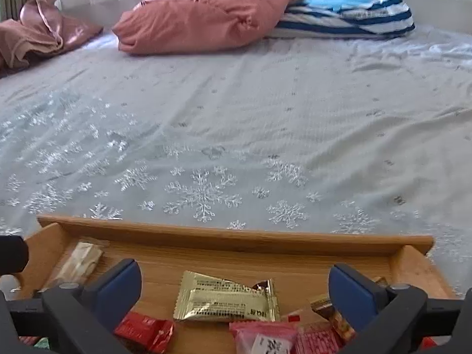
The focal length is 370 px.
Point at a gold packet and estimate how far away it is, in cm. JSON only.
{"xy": [225, 296], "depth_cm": 26.0}
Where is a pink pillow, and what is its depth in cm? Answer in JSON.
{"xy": [210, 12], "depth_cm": 95.3}
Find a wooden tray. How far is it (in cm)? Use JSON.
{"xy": [240, 236], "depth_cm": 31.2}
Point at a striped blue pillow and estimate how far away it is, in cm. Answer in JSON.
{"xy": [347, 13], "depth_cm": 106.5}
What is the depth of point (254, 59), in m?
0.882
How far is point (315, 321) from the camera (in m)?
0.245
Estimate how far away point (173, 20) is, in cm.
96.4
